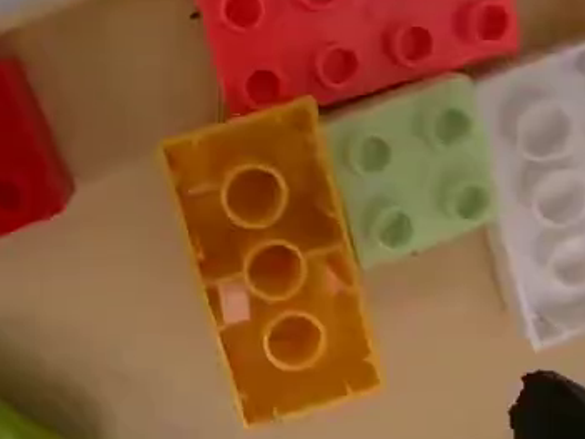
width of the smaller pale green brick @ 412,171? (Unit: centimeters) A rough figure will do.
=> 3 cm
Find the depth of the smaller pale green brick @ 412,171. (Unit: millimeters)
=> Looks like 134 mm.
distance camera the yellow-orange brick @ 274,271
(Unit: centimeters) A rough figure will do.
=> It's roughly 13 cm from the lens.
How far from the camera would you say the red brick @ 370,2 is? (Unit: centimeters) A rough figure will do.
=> About 13 cm from the camera.
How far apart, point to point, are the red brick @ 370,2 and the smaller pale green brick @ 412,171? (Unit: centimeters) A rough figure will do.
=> About 4 cm, straight-line.
